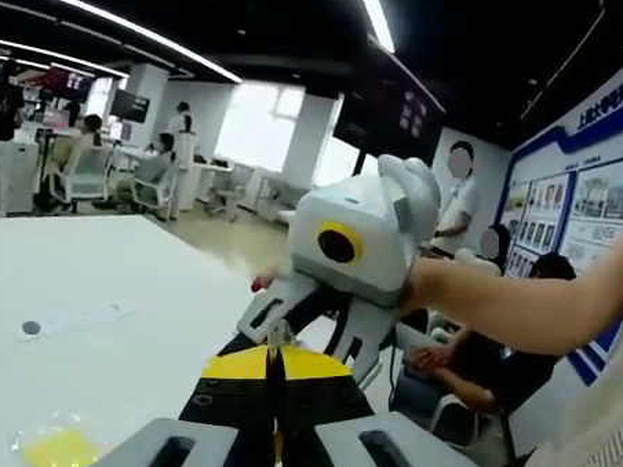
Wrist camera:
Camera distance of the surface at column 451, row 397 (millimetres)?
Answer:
approximately 800 millimetres
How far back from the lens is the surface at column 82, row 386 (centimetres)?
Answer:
approximately 29.9 centimetres
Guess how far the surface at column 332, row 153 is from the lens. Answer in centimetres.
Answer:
approximately 504.3 centimetres
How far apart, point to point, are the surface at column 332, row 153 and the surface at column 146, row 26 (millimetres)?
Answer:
approximately 3754 millimetres
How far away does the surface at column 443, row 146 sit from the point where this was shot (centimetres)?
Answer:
approximately 422.0 centimetres
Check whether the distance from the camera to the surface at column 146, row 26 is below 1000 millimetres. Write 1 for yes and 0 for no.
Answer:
0
